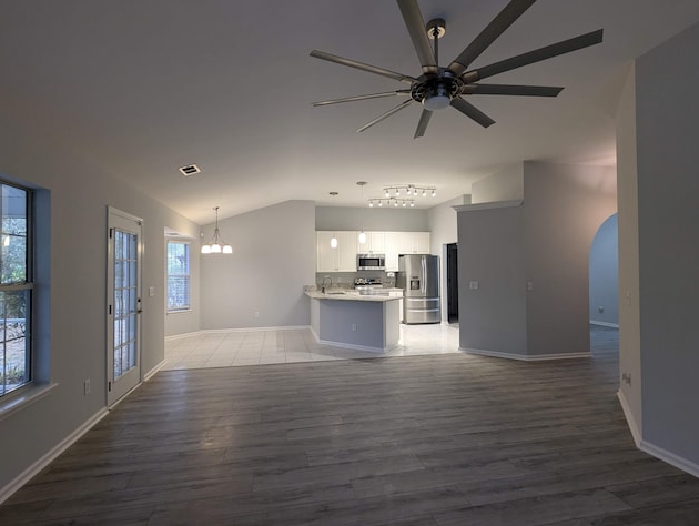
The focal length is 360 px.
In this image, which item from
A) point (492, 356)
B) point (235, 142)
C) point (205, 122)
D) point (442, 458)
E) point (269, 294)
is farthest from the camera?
point (269, 294)

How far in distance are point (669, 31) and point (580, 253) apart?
3461 millimetres

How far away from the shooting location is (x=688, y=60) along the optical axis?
2402 mm

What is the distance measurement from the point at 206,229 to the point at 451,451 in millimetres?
6798

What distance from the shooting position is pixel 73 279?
294cm

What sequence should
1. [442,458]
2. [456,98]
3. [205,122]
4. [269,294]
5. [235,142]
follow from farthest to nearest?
[269,294] → [235,142] → [205,122] → [442,458] → [456,98]

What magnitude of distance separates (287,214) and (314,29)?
6.07 metres

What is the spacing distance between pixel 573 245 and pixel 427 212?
4369 millimetres

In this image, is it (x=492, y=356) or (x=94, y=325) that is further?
(x=492, y=356)

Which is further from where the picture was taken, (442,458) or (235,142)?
(235,142)

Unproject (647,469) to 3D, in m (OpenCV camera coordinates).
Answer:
(2.00, 1.39, 2.43)

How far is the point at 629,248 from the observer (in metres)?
3.07

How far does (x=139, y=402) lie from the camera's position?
12.4ft

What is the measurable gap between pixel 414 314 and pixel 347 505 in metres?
6.49

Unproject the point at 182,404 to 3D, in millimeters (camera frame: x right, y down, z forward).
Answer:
(-1719, 1456, 3699)

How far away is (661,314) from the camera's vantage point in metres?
2.60

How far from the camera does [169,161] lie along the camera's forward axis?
12.2 feet

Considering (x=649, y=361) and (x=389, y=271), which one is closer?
(x=649, y=361)

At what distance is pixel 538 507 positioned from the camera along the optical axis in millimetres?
2066

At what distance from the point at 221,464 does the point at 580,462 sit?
253 cm

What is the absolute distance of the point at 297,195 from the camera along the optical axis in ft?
25.0

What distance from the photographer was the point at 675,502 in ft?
6.90

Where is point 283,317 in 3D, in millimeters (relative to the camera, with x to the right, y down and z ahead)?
(-1473, 1225, 8026)
